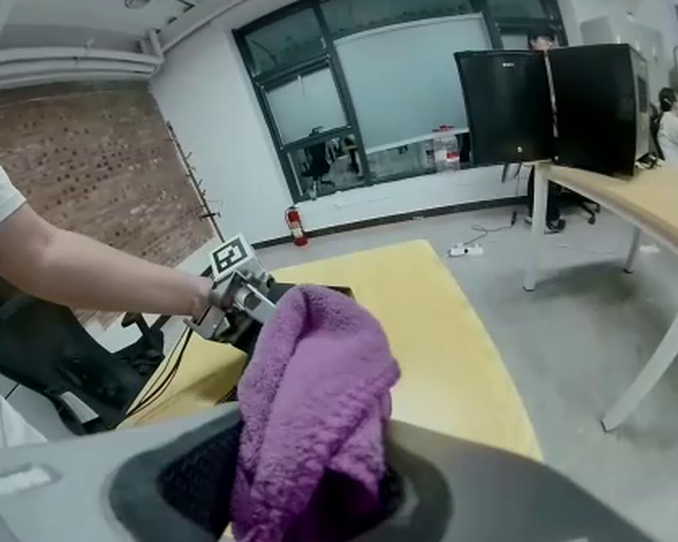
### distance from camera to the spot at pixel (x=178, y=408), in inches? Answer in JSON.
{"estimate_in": 11.9}

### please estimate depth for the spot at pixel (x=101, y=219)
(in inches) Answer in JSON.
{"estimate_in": 54.1}

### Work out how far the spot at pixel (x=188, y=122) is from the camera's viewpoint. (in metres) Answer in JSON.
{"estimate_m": 2.137}

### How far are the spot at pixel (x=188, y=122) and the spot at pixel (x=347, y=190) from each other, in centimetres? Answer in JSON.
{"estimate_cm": 190.6}

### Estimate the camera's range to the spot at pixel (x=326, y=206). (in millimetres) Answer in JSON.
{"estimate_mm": 2619}

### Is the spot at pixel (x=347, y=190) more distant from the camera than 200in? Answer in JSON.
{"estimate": false}

